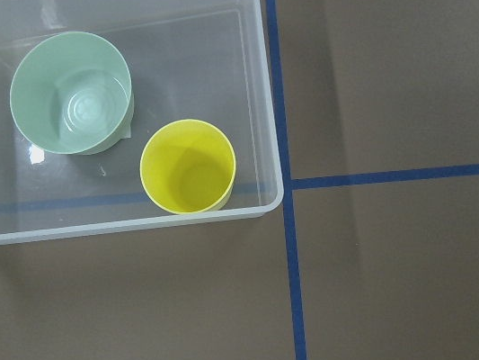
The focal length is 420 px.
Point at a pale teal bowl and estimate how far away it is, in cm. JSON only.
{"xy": [71, 92], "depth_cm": 43.9}
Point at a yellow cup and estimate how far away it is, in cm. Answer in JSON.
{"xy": [187, 166], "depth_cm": 40.9}
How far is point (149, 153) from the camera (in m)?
0.345
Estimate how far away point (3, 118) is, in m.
0.448
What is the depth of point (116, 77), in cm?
43.2
